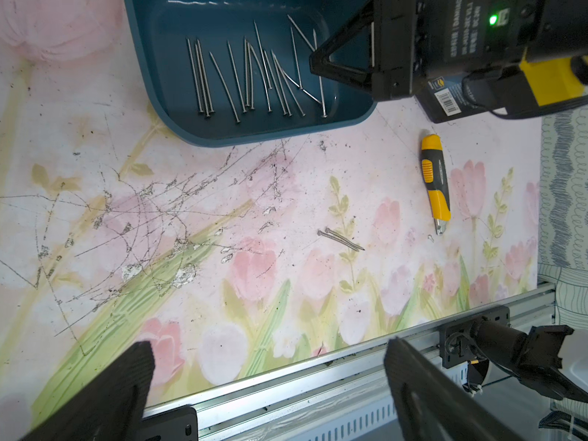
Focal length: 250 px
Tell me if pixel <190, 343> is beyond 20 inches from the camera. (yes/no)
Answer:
No.
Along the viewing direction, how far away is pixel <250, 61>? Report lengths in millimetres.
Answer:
Roughly 276 millimetres from the viewpoint.
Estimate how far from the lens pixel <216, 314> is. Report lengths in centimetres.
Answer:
Estimated at 27.9 centimetres.
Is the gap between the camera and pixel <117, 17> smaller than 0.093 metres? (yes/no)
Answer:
No.
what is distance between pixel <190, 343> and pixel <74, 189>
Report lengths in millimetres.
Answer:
Roughly 187 millimetres in a straight line.
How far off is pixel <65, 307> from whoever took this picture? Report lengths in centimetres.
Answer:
Its depth is about 21.1 centimetres.
